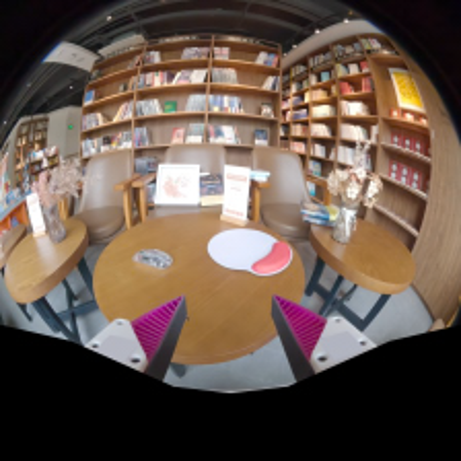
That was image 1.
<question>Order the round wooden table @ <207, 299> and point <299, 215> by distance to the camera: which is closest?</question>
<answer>The round wooden table @ <207, 299>.</answer>
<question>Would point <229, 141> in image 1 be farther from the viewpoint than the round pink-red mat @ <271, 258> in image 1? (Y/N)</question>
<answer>Y.</answer>
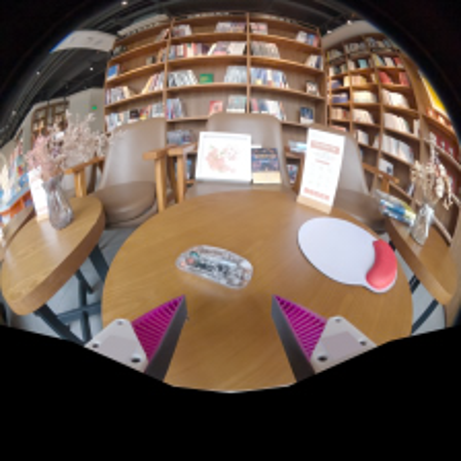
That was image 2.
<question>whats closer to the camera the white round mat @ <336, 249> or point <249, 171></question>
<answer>The white round mat @ <336, 249>.</answer>
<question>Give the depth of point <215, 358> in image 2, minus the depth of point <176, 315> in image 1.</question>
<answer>1.5in.</answer>
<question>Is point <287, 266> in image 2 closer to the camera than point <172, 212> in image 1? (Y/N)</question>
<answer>Y.</answer>
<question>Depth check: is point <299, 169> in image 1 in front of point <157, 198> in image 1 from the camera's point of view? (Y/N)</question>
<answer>N.</answer>
